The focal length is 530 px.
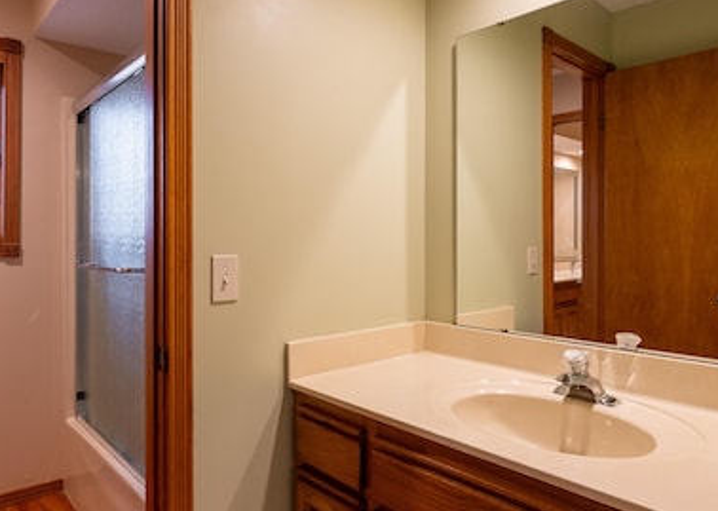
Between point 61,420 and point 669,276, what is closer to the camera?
point 669,276

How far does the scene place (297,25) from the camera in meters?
1.53

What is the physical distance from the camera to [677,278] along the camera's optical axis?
4.05 feet

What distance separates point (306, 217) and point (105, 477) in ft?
4.75

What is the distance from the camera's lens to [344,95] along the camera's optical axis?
64.3 inches

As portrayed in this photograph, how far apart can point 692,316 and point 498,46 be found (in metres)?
0.99

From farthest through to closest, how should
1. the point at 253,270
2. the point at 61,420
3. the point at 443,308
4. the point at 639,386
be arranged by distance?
the point at 61,420 > the point at 443,308 > the point at 253,270 > the point at 639,386

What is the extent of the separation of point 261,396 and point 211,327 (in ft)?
0.79

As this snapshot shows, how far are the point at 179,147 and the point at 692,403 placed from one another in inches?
53.0

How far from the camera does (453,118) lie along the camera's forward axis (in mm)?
1749

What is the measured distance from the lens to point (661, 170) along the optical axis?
1.27 metres

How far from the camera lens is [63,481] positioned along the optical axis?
290 cm

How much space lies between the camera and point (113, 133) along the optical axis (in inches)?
96.1

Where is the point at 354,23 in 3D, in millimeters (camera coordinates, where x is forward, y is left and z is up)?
(1653, 4, 722)

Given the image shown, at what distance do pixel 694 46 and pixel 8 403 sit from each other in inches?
124

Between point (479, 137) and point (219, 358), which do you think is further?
point (479, 137)

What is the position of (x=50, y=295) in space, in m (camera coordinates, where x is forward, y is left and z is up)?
(2.86, 1.48, -0.19)

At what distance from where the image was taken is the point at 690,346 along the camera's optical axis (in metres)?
1.19

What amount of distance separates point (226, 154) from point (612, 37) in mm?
1068

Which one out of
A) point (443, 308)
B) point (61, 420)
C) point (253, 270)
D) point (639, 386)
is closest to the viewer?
point (639, 386)

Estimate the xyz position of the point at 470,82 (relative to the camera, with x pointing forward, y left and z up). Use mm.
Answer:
(1710, -376, 575)

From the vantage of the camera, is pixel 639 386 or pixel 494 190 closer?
pixel 639 386

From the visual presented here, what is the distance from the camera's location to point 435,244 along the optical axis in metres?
1.81
